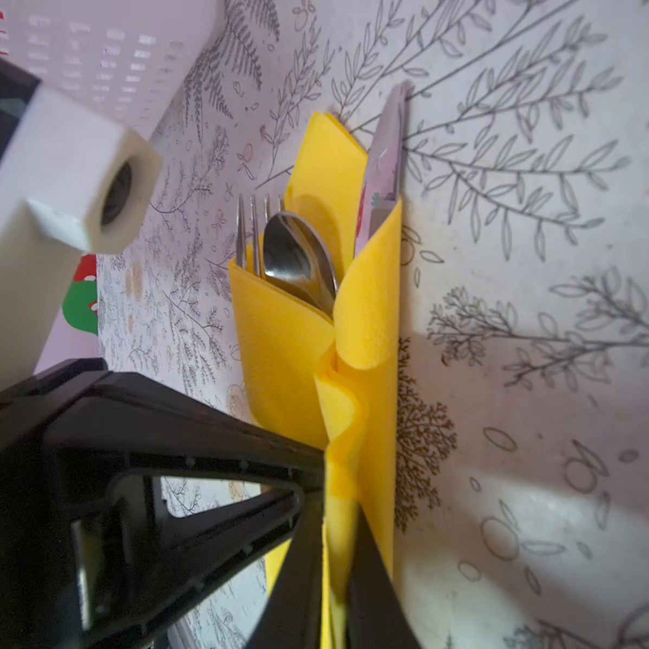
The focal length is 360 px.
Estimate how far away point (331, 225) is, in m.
0.12
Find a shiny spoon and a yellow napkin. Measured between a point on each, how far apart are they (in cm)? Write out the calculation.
Shiny spoon: at (296, 258), depth ≈ 12.4 cm
Yellow napkin: at (307, 404), depth ≈ 13.1 cm
Gap across the image ≈ 4.8 cm
Depth gap = 13.1 − 12.4 = 0.7 cm
Total distance = √(gap across the image² + depth gap²) = √(4.8² + 0.7²) = 4.9 cm
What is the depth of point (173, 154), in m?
0.26
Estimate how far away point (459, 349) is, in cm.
9.3
